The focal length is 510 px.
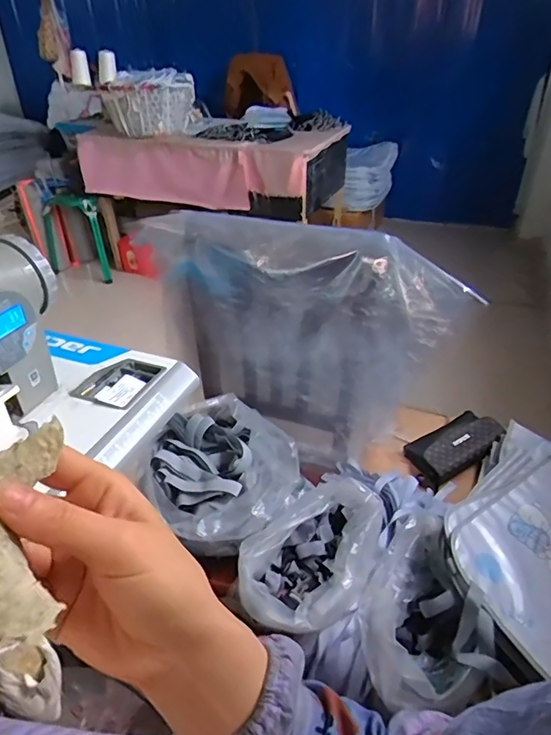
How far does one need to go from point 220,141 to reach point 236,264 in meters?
1.586

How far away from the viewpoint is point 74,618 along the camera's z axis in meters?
0.243

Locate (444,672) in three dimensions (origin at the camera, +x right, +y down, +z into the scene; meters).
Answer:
(0.248, 0.448, 0.720)

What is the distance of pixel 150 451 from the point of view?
0.911 metres

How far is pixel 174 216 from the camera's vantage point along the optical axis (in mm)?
1025

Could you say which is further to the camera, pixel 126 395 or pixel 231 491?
pixel 231 491

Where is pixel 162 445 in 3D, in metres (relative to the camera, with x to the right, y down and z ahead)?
(-0.205, 0.141, 0.918)

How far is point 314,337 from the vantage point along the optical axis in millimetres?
1013

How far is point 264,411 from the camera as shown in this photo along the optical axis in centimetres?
115.2

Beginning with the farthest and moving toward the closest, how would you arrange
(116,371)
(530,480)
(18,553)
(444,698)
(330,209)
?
(330,209) → (530,480) → (116,371) → (444,698) → (18,553)

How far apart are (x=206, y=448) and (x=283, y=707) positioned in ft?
2.225

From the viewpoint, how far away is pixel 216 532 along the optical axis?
0.790m

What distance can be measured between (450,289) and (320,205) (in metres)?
1.982

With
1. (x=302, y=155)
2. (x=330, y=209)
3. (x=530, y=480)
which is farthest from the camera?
(x=330, y=209)

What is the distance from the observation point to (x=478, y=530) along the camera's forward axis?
2.682ft

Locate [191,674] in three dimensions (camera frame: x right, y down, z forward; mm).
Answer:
(-42, 155, 250)

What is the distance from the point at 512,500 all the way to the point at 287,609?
454 mm

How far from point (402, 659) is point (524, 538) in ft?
1.044

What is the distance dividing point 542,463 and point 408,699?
550mm

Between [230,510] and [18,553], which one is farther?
[230,510]

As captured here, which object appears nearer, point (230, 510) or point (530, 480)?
point (230, 510)

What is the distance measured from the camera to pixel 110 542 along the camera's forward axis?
226 mm

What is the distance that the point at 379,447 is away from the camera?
3.708ft
